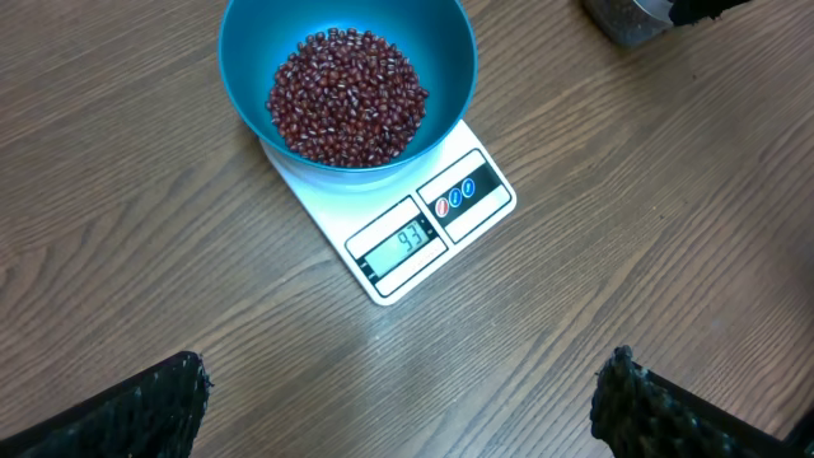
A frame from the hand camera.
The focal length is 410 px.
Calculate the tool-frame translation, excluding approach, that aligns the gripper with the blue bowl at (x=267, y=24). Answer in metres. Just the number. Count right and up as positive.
-0.101, 0.075
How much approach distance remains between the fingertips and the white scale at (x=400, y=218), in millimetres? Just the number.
230
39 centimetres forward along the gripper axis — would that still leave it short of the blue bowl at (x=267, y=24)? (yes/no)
no
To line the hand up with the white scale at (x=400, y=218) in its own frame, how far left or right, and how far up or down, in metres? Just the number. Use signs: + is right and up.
-0.007, -0.065
